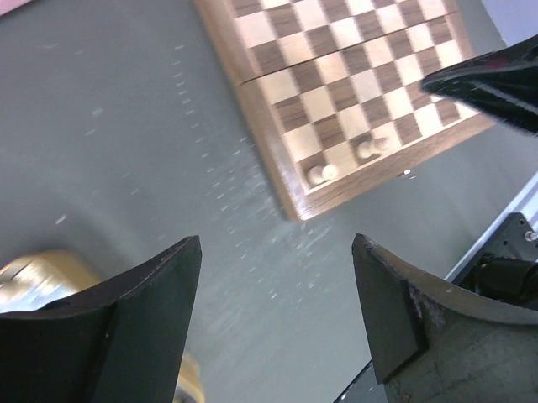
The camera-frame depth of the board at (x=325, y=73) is 330 mm.
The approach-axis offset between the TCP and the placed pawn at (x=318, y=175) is 147 mm.
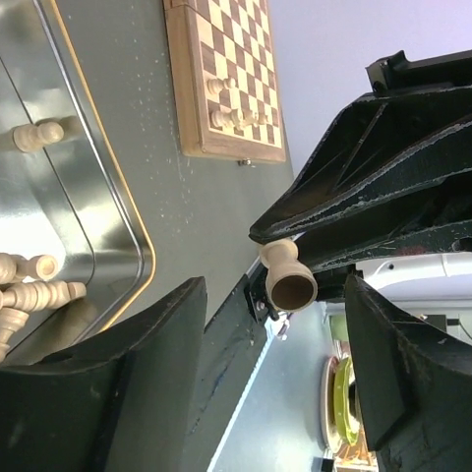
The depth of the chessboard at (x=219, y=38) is 441 mm.
